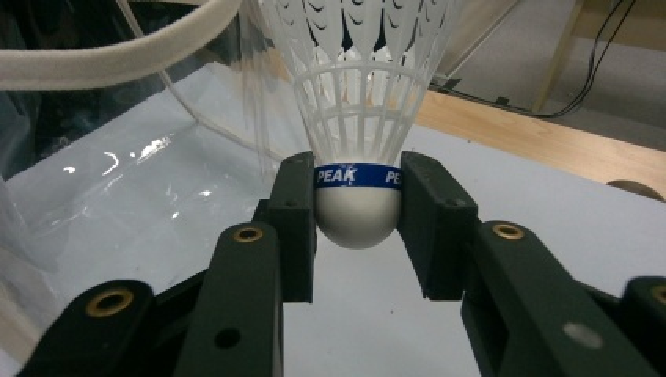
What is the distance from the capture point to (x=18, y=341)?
24.7cm

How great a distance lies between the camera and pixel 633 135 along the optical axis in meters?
1.312

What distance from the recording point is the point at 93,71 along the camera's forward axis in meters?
0.093

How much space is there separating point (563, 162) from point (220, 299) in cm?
39.3

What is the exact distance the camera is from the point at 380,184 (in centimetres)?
9.2

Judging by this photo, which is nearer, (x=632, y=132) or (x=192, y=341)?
(x=192, y=341)

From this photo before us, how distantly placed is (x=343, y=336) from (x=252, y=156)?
209 mm

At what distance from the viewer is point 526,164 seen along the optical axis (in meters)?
0.324

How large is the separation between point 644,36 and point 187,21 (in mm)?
1447

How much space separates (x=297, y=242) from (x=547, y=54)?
2.180 meters

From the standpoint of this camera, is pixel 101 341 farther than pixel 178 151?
No

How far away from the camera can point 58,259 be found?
0.298 metres

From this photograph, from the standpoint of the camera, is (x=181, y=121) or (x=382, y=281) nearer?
(x=382, y=281)

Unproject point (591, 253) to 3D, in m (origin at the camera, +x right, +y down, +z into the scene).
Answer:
(0.197, 0.049, 0.256)

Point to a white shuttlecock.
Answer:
[358,118]

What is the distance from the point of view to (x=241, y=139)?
1.226ft

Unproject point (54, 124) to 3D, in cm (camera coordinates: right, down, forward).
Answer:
(-30.7, -7.1, 37.4)

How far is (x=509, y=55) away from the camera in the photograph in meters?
1.812
